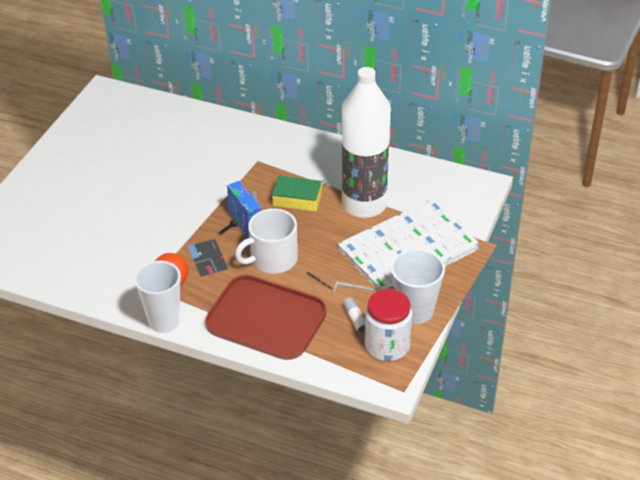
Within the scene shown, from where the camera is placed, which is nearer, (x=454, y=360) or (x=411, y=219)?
(x=411, y=219)

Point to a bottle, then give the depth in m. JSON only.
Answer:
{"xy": [365, 147], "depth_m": 2.226}

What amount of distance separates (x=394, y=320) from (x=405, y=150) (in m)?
0.668

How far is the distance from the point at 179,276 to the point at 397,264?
14.85 inches

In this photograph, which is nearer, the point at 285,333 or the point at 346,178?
the point at 285,333

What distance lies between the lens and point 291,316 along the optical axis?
85.18 inches

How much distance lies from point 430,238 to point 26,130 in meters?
2.022

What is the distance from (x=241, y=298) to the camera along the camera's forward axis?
2196mm

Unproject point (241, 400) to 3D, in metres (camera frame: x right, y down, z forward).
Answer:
(-0.201, 0.410, 3.120)

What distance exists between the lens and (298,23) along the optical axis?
2481mm

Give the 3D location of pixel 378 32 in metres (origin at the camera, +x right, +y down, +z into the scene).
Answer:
(0.116, -0.411, 2.419)

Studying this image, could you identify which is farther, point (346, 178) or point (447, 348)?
point (447, 348)

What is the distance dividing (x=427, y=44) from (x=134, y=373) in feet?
4.216

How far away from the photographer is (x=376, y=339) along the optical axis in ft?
6.743

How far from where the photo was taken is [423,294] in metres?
2.083

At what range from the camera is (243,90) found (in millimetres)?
2663

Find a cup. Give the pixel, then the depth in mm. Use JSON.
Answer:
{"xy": [420, 275], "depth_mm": 2160}

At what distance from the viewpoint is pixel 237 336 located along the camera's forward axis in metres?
2.132

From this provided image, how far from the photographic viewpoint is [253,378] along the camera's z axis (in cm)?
317.1
